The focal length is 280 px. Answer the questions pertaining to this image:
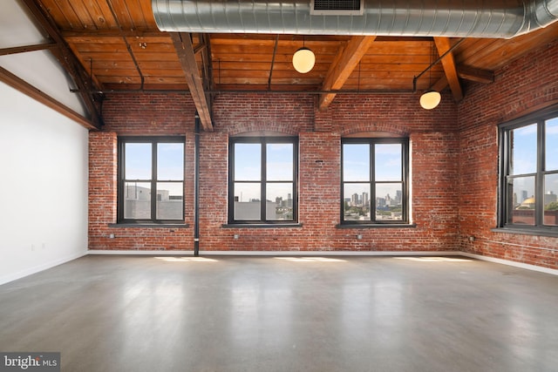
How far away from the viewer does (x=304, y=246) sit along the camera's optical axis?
21.1 ft

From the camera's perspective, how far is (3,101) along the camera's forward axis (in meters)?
4.17

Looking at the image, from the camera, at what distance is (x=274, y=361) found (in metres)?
2.24

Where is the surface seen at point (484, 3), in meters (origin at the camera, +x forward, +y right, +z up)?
(3.06, 2.25, 2.00)

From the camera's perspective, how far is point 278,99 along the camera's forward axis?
6.56 metres

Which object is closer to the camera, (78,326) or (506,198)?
(78,326)

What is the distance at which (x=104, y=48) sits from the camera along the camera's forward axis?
5.48 meters

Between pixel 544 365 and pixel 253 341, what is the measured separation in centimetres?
235

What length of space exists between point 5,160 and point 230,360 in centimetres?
459

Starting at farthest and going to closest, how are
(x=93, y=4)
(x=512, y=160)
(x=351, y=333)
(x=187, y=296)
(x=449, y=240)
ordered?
1. (x=449, y=240)
2. (x=512, y=160)
3. (x=93, y=4)
4. (x=187, y=296)
5. (x=351, y=333)

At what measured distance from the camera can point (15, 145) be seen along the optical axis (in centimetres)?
441

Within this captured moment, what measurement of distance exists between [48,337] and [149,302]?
1.00 meters

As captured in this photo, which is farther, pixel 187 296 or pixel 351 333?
pixel 187 296

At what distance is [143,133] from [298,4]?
16.3ft

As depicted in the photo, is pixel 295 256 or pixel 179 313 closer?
pixel 179 313

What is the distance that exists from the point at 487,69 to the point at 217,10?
561 centimetres

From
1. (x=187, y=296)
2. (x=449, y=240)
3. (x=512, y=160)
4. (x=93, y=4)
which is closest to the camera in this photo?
(x=187, y=296)

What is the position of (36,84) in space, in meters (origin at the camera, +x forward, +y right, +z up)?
(4.81, -4.17, 1.74)

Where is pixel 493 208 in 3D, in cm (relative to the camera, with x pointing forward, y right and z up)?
(573, 438, -46)

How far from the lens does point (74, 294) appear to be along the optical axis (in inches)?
147

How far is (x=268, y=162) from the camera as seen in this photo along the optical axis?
6.76 m

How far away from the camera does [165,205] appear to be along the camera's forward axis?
22.0 feet

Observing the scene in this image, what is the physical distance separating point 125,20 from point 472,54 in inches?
254
